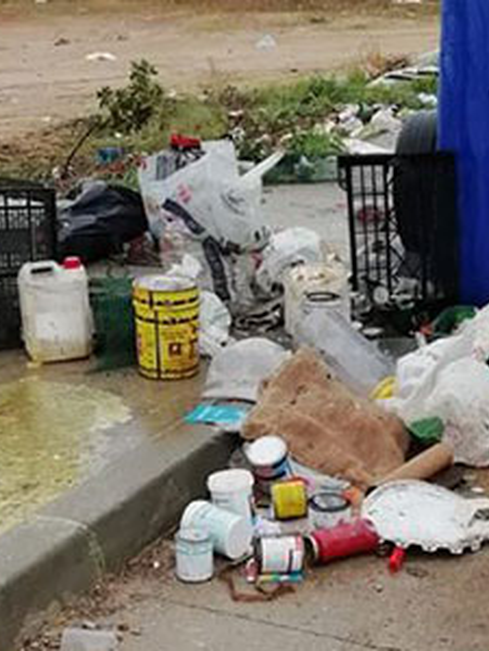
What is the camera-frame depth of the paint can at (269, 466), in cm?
364.6
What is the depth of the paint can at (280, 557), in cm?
320.7
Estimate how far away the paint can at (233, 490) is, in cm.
345.1
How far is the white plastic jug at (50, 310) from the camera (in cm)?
442.6
